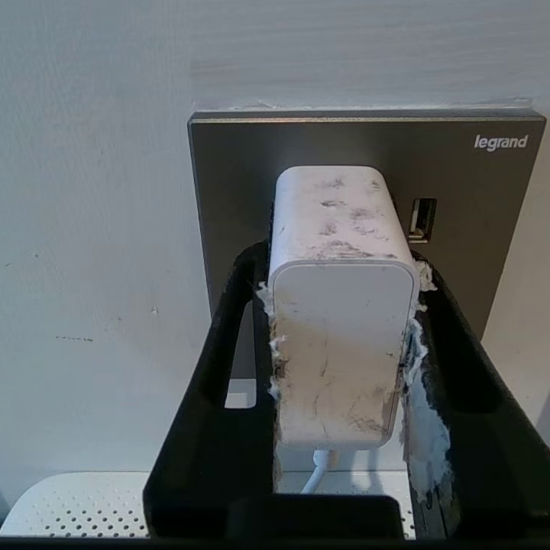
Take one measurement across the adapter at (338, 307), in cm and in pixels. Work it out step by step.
Actual size ≈ 3.0 cm
Edges: (265, 307), (418, 307)
Apparent size = 418 - 265 = 153 px
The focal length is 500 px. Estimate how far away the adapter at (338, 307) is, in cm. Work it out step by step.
Depth = focal length * actual size / apparent size = 500 * 3.0 / 153 = 9.8 cm
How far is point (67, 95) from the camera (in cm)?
12.8
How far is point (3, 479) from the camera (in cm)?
21.9
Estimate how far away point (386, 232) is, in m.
0.103
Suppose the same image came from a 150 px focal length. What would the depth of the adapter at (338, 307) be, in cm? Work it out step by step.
Depth = focal length * actual size / apparent size = 150 * 3.0 / 153 = 2.9 cm
